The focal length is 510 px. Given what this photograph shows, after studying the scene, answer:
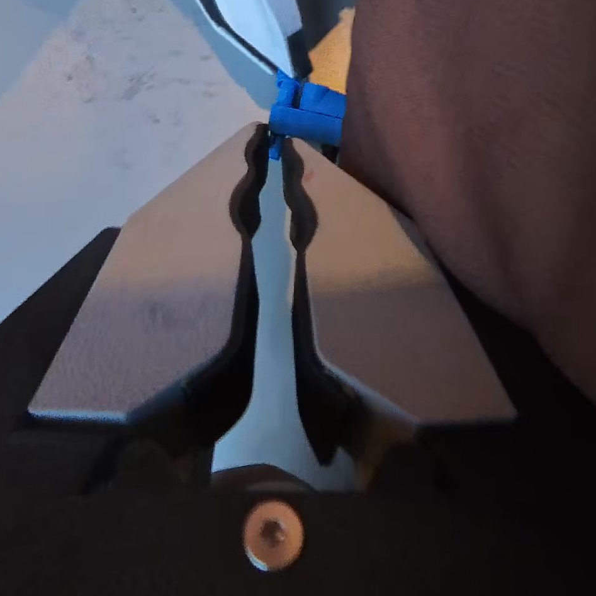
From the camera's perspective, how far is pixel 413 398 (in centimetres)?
7.2

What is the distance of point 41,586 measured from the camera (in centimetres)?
5.3

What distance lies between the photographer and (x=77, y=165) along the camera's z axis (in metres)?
0.17

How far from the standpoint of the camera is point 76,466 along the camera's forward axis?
0.211ft

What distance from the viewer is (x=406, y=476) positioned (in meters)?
0.06

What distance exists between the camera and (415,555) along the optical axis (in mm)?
56

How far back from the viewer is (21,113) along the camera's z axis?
0.17 metres

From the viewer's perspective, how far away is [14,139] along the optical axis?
16.8cm

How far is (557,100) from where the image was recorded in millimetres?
54
